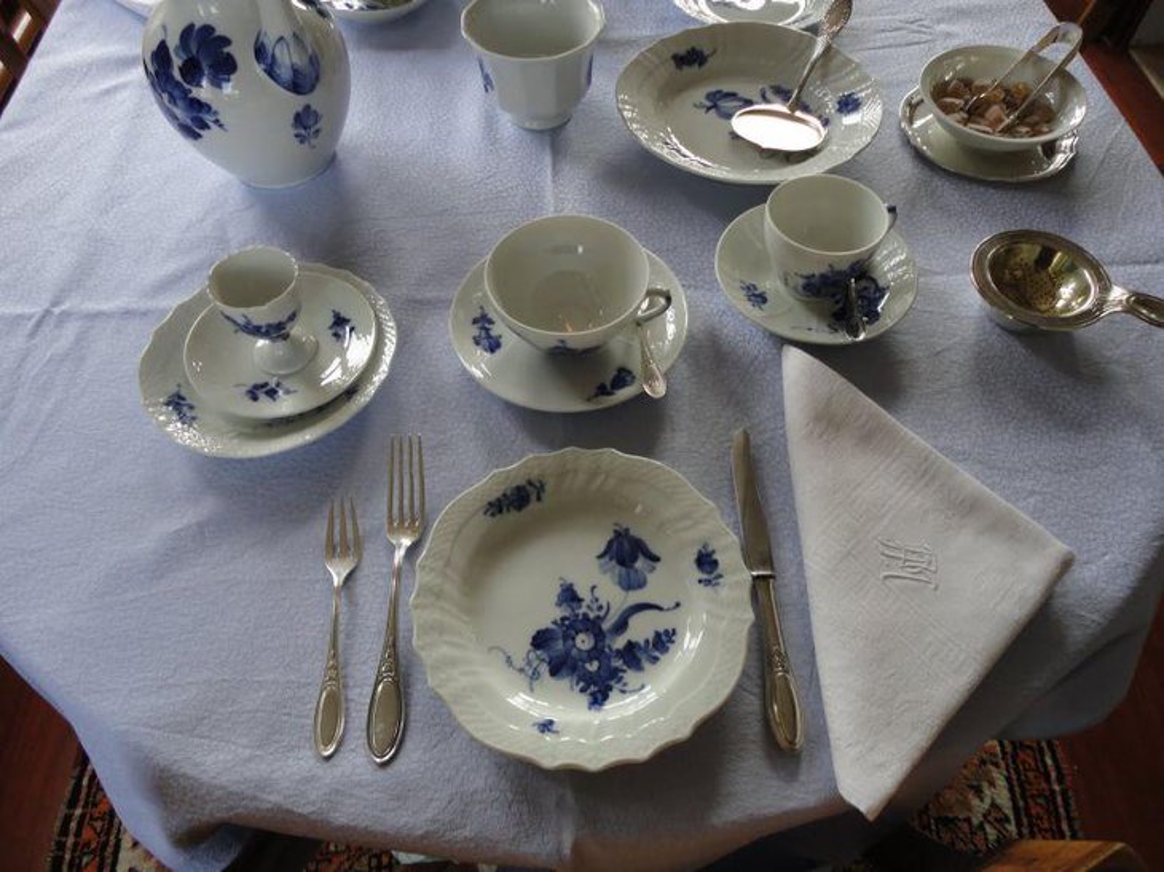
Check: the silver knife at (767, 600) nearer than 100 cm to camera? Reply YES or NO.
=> YES
